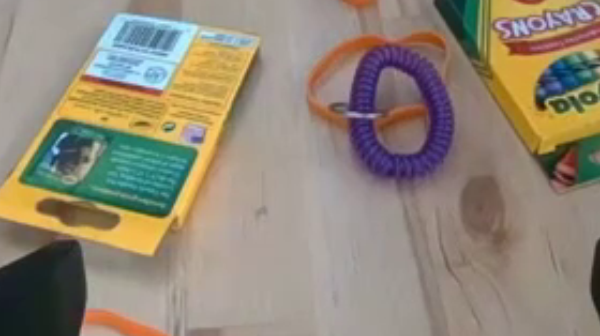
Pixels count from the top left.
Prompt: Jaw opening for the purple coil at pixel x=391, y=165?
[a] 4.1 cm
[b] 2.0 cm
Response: [a]

